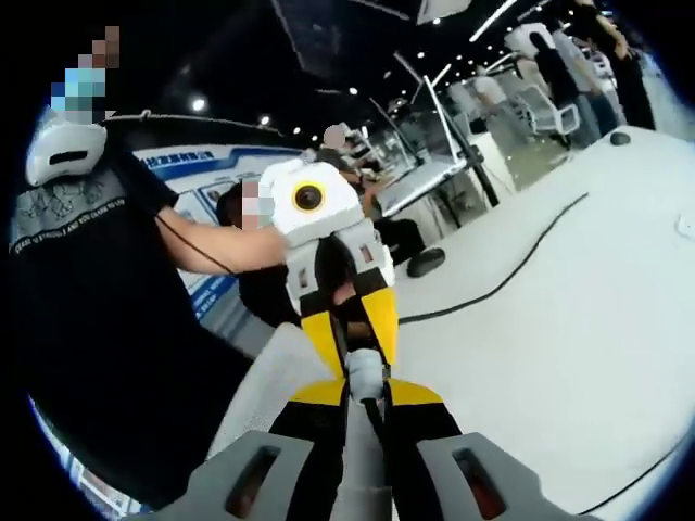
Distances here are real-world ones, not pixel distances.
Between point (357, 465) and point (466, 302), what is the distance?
0.302 metres

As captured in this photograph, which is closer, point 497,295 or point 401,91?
point 497,295

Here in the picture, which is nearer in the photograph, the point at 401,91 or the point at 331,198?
the point at 331,198

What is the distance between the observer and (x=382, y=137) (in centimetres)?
379.9

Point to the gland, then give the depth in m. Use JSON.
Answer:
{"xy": [366, 375], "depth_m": 0.106}

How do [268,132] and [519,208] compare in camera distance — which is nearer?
[519,208]

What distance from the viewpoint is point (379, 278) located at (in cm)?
16.0

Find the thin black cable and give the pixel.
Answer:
(378, 423)

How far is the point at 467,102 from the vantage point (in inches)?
126.46

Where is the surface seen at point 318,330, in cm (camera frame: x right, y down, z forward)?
(-2.6, 4.1, 15.1)

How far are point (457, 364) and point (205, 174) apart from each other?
258.4 cm

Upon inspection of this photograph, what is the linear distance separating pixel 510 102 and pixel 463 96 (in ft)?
3.668

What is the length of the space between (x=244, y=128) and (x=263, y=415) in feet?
12.602

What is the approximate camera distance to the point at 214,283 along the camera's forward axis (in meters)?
1.459

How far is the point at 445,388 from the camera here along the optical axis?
0.827ft

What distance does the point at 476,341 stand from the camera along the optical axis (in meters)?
0.280

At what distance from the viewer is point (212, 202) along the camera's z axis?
1.827 m

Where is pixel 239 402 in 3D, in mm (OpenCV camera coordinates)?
(-155, 174, 235)

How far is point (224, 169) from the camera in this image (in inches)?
84.18
